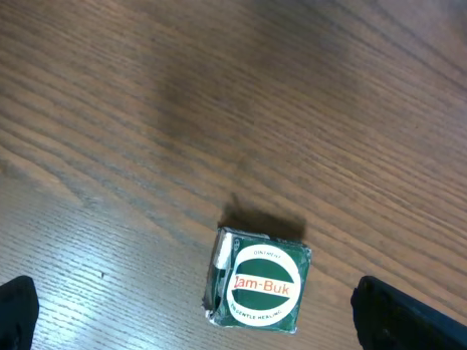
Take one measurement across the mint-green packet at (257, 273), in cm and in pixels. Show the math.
Physical size: about 6.2 cm
Opposite edges: (247, 327), (265, 235)
Apparent size = sqrt((265 - 247)^2 + (327 - 235)^2) = 94 px
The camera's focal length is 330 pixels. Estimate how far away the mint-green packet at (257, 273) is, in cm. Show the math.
Distance = focal length * physical size / apparent size = 330 * 6.2 / 94 = 21.8 cm
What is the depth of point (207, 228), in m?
0.241
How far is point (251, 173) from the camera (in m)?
0.242
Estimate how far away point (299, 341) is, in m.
0.251
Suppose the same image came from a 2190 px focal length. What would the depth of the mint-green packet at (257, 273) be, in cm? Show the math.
Distance = focal length * physical size / apparent size = 2190 * 6.2 / 94 = 144.4 cm
